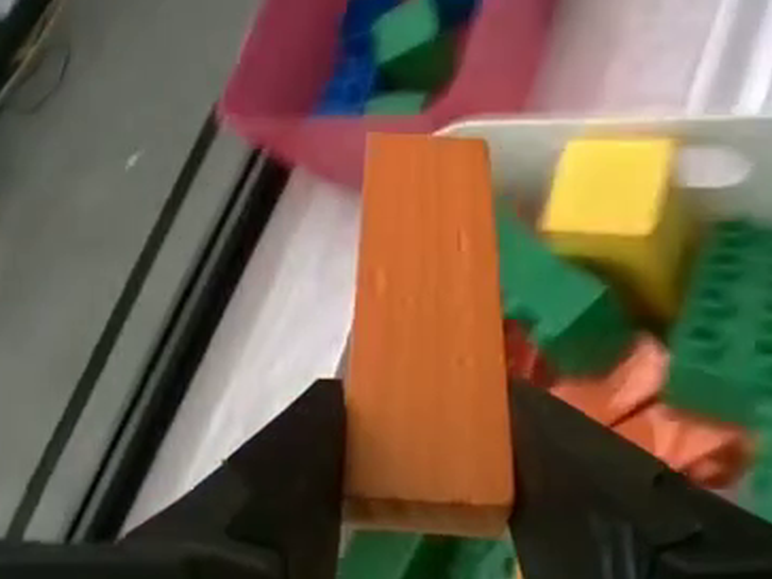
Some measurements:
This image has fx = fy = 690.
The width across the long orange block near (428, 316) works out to 0.9 in.
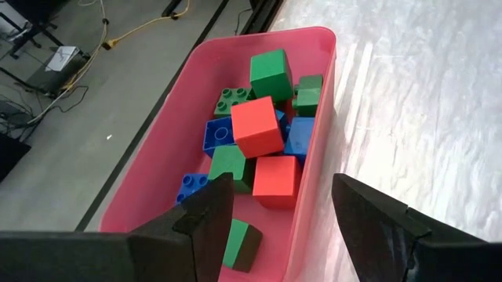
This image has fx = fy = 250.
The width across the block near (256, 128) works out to 1.2 in.
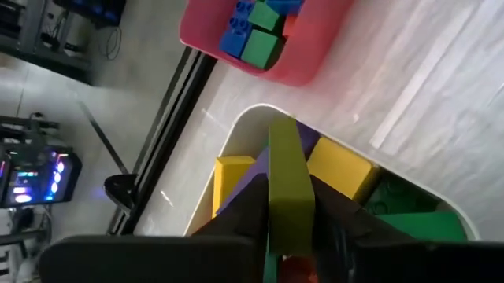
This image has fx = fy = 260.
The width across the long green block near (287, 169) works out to 0.6 in.
